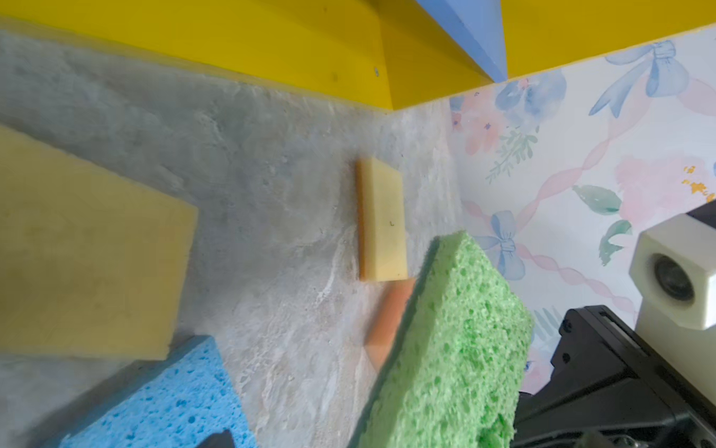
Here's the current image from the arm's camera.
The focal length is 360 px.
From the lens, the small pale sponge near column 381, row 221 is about 35.8 cm away.
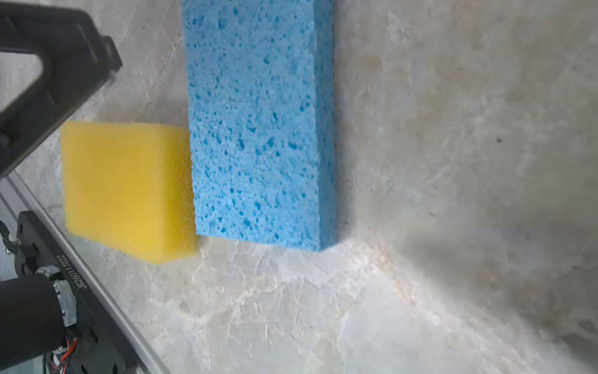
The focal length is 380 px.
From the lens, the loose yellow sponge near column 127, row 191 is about 20.8 cm away.
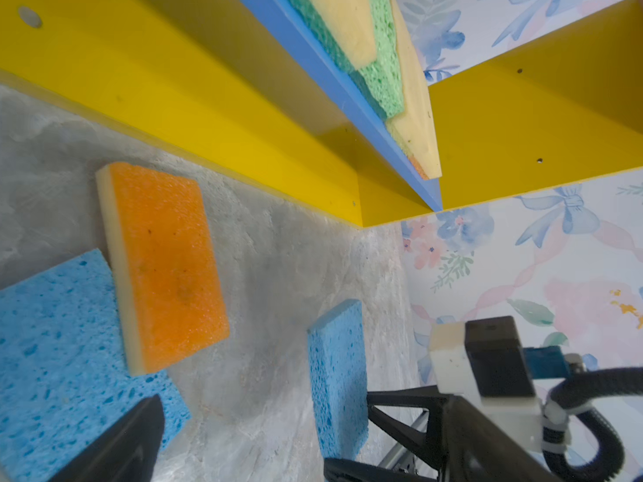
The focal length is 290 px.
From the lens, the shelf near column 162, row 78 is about 22.0 cm away.
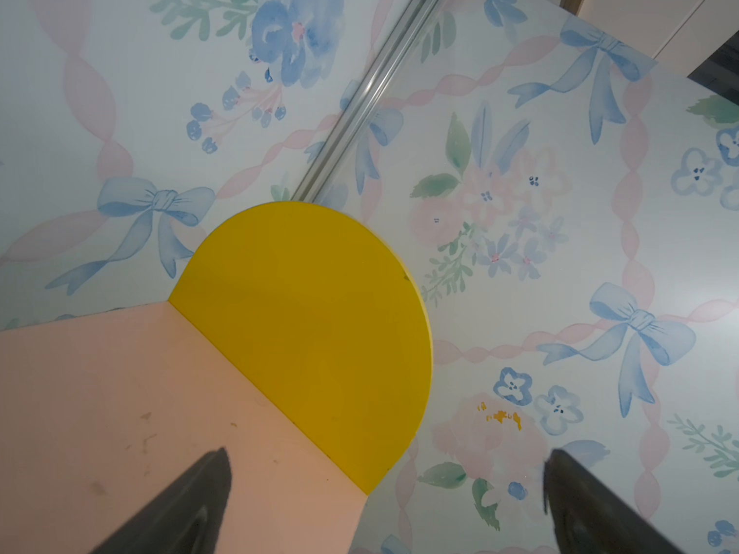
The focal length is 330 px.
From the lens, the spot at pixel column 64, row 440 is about 14.7 cm away.
